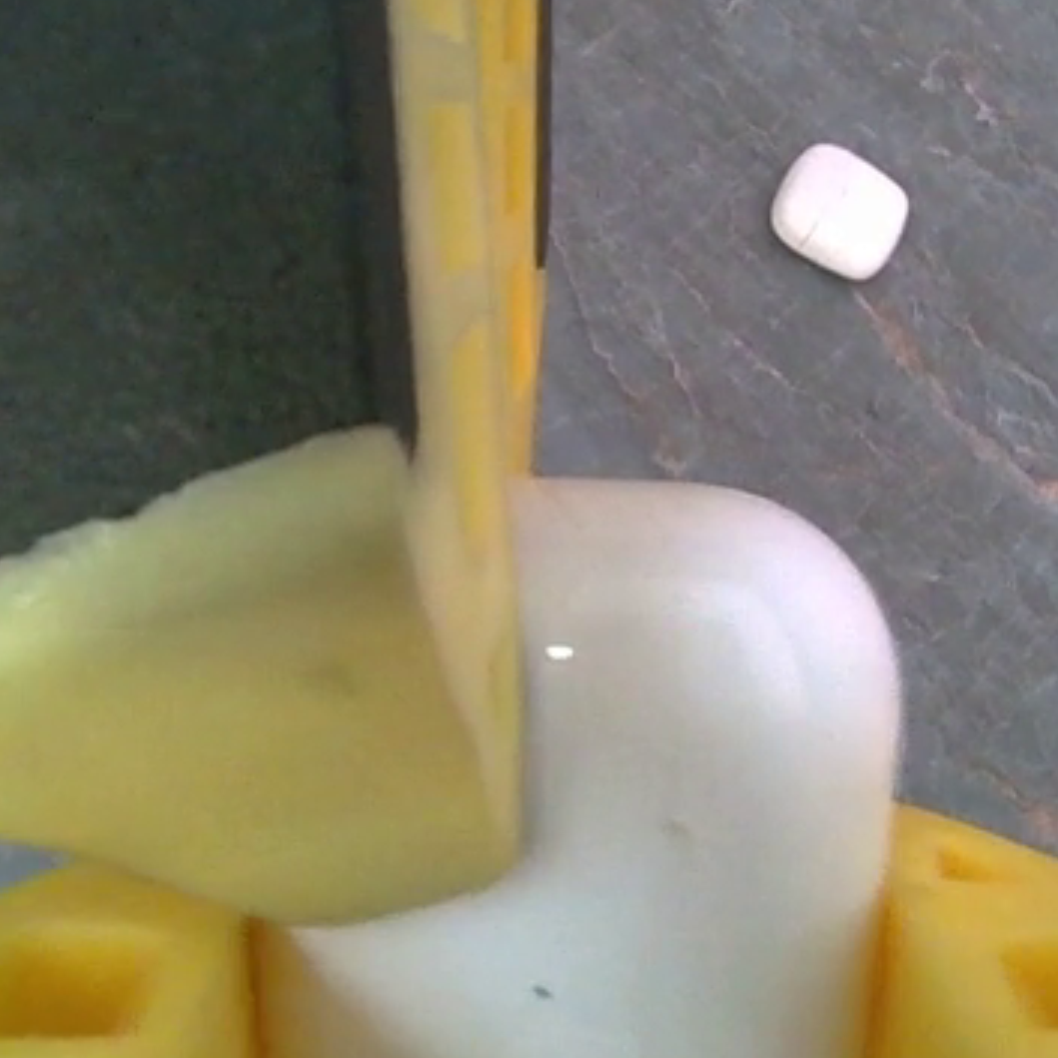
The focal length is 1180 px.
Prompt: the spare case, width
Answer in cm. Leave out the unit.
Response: 4.5

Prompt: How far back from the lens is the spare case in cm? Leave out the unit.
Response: 40.3

